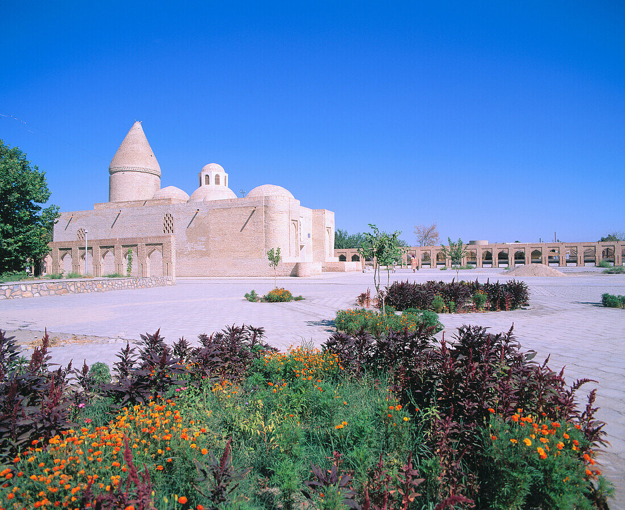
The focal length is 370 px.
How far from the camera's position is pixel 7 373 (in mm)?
2906

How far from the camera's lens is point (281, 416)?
2.71m

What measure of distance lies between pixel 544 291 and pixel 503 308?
249 inches

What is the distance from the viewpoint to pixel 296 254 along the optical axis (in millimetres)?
34500

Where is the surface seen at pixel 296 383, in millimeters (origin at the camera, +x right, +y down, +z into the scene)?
(-147, 1171, 3359)

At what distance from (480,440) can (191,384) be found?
224 cm

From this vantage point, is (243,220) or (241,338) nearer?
(241,338)

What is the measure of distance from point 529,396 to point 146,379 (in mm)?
2802

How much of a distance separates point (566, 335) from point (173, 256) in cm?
2109

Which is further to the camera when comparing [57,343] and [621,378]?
[57,343]

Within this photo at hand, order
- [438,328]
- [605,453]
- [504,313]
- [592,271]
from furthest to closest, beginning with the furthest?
[592,271]
[504,313]
[438,328]
[605,453]

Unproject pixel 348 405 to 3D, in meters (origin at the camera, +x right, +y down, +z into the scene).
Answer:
(0.29, 1.22, 3.00)

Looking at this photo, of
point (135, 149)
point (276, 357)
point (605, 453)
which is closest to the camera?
point (605, 453)

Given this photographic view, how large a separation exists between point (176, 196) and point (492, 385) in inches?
1592

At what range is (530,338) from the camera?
19.8ft

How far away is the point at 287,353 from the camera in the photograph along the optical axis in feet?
15.4

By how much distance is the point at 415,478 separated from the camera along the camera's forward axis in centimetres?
220

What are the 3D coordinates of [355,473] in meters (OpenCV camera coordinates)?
(0.25, 1.28, 2.15)

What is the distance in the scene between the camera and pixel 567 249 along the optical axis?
45062 mm

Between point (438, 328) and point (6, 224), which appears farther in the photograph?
point (6, 224)

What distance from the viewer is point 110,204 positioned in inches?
1515

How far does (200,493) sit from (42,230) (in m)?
29.5

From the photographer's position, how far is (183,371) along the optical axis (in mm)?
3102
